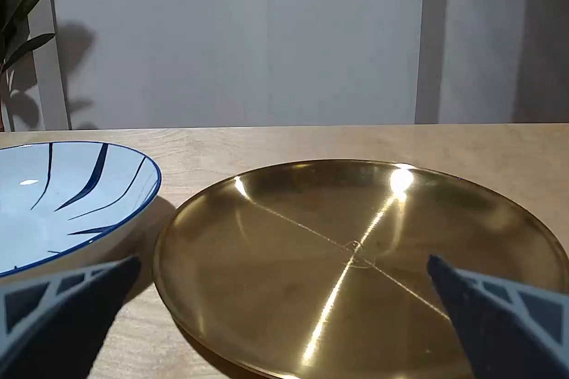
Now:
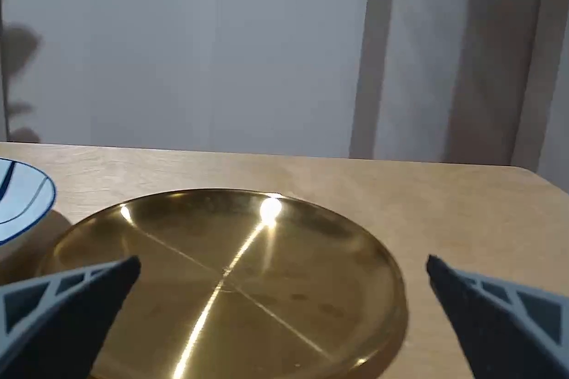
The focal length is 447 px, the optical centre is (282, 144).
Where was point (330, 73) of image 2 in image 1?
[390, 45]
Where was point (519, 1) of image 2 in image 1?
out of view
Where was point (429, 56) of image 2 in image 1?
[491, 21]
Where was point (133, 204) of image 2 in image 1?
[245, 178]
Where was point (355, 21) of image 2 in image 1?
out of view
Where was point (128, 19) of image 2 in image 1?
[180, 7]
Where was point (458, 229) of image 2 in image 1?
out of view
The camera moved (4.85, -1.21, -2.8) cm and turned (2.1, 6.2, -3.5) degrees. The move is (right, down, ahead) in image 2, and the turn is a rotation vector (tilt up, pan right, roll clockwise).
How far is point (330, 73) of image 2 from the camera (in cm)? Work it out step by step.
In image 1: (390, 45)
Lens distortion: small
With the camera's turn undone = (390, 45) rotated by (-2.1, -6.2, 3.5) degrees = (345, 69)
Disparity in x = 345 - 330 = 15 px
Pixels from centre = 345 - 282 = 63 px
Depth = (focal length × move right - pixels from centre × move ahead) / disparity = (447 × 4.85 - 63 × (-2.8)) / 15 = (2167.95 - (-176.4)) / 15 = 2344.35 / 15 = 156.3 cm
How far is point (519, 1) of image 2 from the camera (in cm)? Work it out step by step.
In image 1: out of view, so can't triangulate
Depth ≈ 174.5 cm
